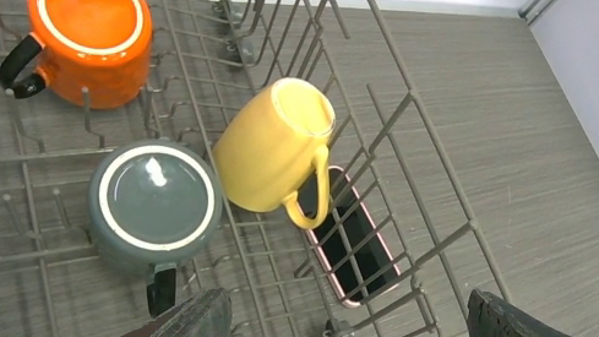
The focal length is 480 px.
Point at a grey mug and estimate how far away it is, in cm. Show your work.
Location: (154, 196)
Opposite edges: (106, 259), (211, 171)
Size in the image = √((211 - 106)² + (259 - 171)²) = 137 px
Real size ≈ 9.2 cm
Distance from the camera = focal length × real size / size in the image = 480 × 9.2 / 137 = 32.2 cm
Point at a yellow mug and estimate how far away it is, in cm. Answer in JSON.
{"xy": [272, 145], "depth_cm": 36.6}
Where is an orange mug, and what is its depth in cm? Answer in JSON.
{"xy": [90, 37], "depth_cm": 35.4}
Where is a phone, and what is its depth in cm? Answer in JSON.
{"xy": [372, 257], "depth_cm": 51.3}
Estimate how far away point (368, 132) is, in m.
0.590
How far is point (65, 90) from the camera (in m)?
0.394
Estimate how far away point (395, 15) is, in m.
0.702
